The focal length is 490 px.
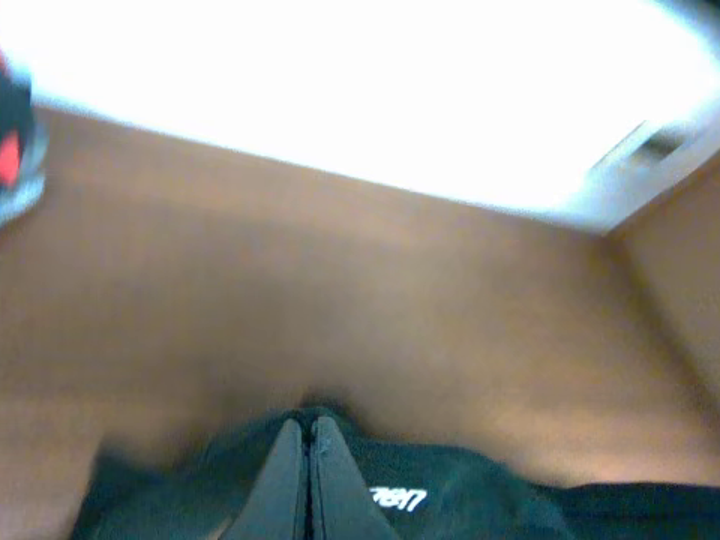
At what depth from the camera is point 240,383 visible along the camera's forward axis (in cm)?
53.2

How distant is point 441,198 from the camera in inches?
36.35

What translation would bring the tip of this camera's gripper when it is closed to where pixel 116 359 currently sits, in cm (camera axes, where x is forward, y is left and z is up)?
(38.8, 24.3, -5.9)

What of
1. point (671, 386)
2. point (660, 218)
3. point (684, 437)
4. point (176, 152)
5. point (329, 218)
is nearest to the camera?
point (176, 152)

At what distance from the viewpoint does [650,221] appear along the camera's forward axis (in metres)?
1.104

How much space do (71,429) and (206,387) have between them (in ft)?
0.441

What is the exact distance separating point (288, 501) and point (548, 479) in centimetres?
68.9

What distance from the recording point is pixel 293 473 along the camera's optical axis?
0.070m

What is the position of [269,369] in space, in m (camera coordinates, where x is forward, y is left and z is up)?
(0.558, 0.106, -0.116)

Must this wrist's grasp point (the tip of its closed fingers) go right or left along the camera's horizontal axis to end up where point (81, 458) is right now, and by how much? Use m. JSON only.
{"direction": "left", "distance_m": 0.243}

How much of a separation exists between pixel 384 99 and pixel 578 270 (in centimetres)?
53.3

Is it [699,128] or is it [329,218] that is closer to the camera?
[329,218]

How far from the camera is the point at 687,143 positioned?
0.935 m

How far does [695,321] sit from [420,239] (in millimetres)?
593

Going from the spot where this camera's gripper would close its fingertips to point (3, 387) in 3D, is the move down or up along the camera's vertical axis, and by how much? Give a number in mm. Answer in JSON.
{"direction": "down", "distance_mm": 75}

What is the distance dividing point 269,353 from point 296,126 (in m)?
0.364

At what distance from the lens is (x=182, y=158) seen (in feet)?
2.251

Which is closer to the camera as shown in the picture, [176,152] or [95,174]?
[95,174]

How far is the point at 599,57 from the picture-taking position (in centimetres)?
74.3

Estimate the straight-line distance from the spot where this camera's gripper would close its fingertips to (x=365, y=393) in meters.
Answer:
0.519

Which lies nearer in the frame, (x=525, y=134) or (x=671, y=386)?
(x=525, y=134)

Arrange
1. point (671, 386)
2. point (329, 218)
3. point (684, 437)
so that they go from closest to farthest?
point (329, 218)
point (684, 437)
point (671, 386)

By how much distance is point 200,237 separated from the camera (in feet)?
2.033

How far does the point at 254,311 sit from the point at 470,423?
1.040 ft

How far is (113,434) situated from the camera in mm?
441

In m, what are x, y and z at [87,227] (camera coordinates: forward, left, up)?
(0.552, 0.325, 0.051)

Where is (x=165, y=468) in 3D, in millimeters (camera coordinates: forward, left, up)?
(446, 185, -189)
